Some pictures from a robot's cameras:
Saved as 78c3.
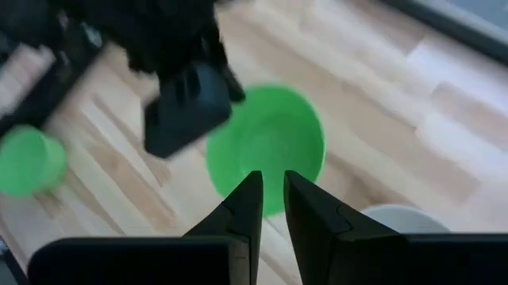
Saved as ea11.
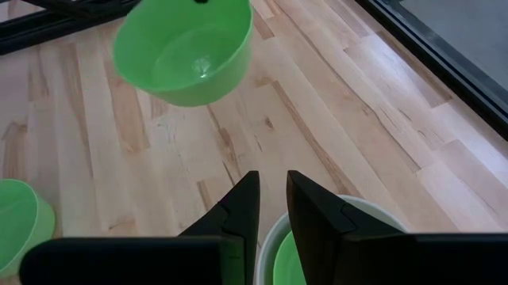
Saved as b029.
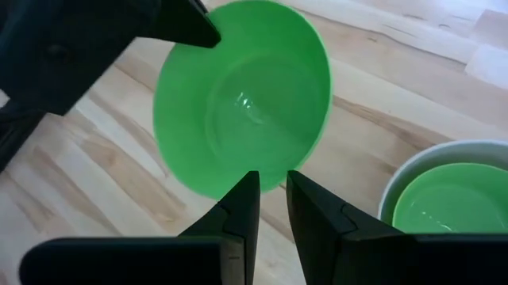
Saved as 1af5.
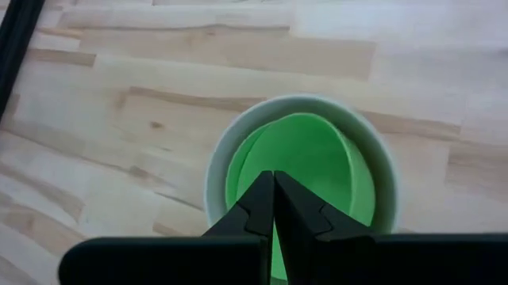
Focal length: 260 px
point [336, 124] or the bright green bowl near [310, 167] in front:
point [336, 124]
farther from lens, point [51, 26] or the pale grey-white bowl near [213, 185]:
point [51, 26]
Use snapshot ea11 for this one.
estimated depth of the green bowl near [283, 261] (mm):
245
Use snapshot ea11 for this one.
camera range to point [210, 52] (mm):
247
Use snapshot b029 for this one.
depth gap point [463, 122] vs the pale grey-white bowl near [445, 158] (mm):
60
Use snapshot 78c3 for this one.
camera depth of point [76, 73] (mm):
496
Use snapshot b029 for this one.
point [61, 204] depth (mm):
395
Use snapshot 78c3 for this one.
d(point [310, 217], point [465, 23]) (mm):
418
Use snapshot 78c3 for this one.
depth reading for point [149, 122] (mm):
145
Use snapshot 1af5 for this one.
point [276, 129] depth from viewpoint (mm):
226
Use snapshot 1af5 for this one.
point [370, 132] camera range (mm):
175
